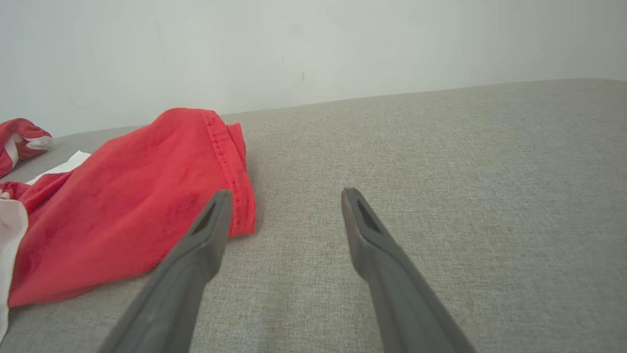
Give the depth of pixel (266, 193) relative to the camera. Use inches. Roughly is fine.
9 inches.
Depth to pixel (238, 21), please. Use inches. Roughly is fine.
20 inches.
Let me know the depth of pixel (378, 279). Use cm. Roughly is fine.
Close to 8 centimetres.
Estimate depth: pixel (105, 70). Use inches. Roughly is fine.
Around 23 inches.
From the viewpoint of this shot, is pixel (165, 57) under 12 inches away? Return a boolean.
false
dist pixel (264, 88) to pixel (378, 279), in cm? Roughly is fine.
I get 55 centimetres.
